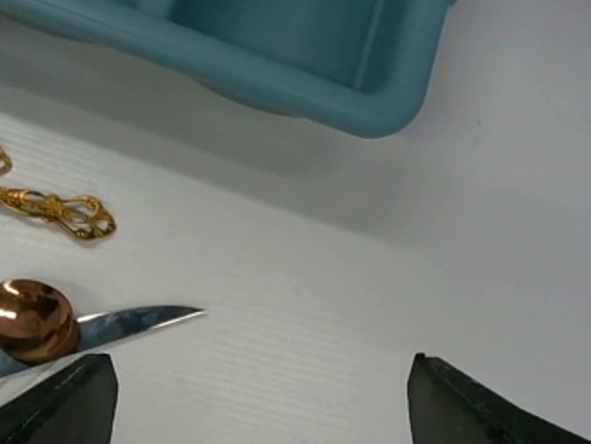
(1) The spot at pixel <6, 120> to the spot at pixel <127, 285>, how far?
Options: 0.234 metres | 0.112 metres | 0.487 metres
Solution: 0.112 metres
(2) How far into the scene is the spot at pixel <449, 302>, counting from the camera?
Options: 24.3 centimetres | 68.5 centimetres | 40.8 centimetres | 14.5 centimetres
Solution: 40.8 centimetres
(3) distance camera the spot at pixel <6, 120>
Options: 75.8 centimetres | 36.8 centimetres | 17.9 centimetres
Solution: 36.8 centimetres
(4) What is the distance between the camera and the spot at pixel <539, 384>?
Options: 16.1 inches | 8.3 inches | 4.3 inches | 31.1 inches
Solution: 16.1 inches
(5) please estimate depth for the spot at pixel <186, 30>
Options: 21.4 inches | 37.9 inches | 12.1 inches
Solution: 12.1 inches
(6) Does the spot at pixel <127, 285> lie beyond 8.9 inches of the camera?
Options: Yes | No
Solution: Yes
